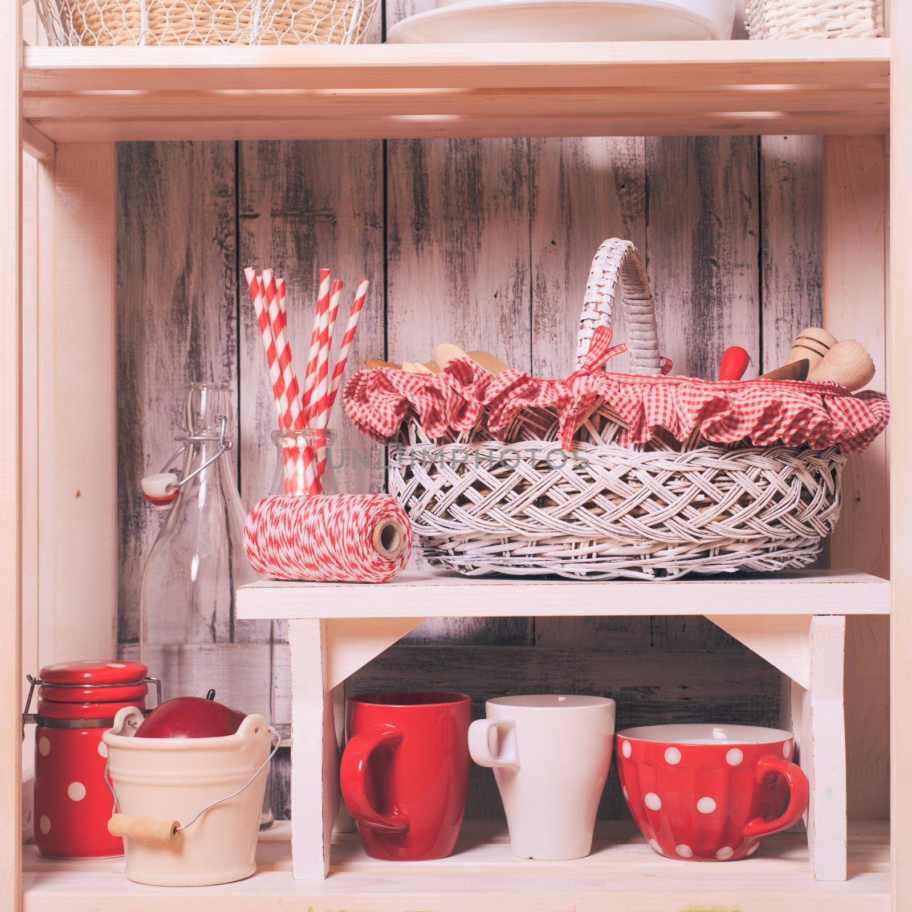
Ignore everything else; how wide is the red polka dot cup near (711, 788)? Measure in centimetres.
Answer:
That'd be about 12.1 centimetres.
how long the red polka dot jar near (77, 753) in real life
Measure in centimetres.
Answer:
Roughly 13.5 centimetres at its longest.
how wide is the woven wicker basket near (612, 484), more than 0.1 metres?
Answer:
yes
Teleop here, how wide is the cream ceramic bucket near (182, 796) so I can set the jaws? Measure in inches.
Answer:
It's about 4.2 inches across.
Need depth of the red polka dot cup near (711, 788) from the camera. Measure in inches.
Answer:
The camera is 38.8 inches from the red polka dot cup near (711, 788).
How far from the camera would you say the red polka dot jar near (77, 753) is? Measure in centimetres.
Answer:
About 105.2 centimetres from the camera.
